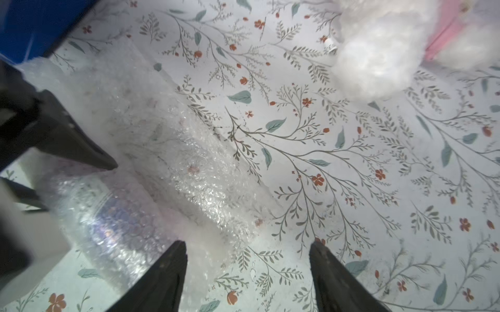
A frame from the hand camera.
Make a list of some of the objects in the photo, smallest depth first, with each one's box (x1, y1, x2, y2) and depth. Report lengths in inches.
1. white plush toy: [332, 0, 500, 101], 6.0 in
2. clear bubble wrap: [20, 42, 281, 311], 8.6 in

